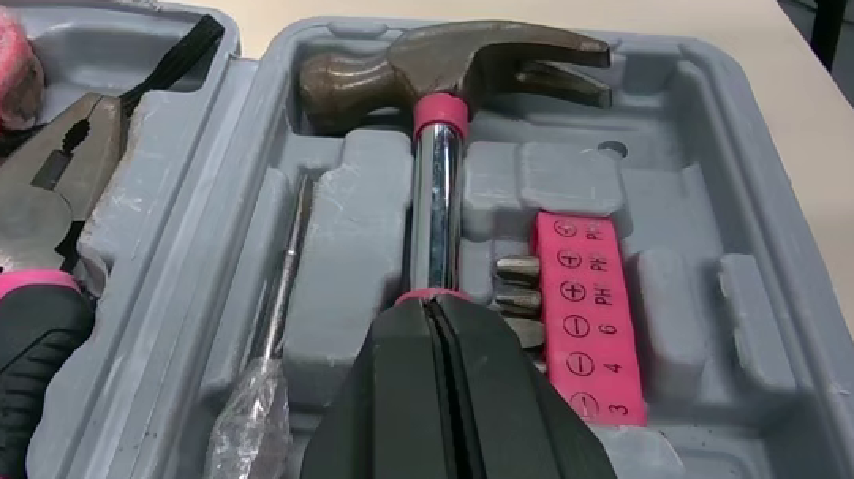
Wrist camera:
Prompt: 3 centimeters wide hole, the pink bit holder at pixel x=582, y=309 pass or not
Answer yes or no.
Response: Yes.

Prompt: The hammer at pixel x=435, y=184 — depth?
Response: Approx. 132 millimeters.

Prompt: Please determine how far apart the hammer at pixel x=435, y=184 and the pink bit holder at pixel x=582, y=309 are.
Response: Approx. 41 millimeters.

